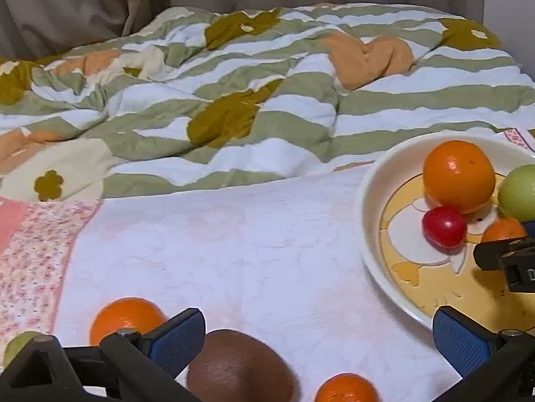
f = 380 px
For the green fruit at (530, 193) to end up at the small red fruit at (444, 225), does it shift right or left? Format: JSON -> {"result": "left"}
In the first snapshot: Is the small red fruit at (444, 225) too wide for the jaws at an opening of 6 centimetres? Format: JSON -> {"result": false}
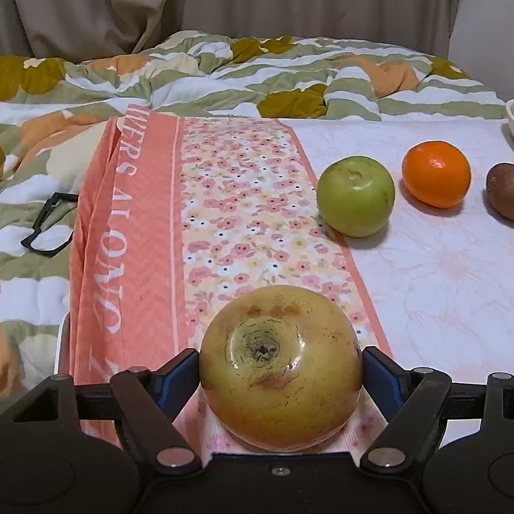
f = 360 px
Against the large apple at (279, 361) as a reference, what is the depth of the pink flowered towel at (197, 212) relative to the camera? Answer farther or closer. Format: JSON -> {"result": "farther"}
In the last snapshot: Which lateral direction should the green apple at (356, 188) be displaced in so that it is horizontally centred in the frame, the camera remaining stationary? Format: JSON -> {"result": "left"}
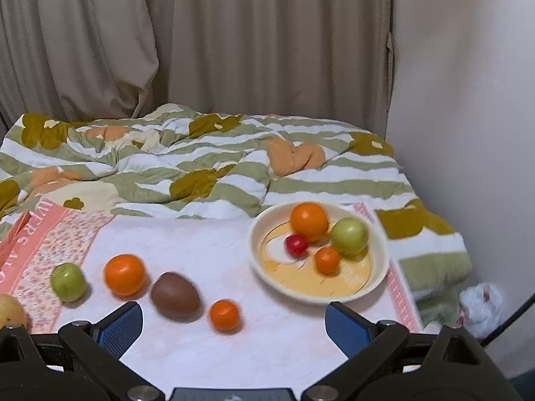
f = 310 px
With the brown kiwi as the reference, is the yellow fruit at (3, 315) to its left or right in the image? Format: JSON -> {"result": "left"}
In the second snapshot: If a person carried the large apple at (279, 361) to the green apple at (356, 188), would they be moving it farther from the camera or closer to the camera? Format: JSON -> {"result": "farther"}
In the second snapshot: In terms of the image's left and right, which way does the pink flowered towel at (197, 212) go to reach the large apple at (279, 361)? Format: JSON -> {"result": "right"}
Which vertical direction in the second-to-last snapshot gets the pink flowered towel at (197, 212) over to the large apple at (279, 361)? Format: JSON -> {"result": "down"}
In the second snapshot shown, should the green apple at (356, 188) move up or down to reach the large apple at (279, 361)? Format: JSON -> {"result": "down"}
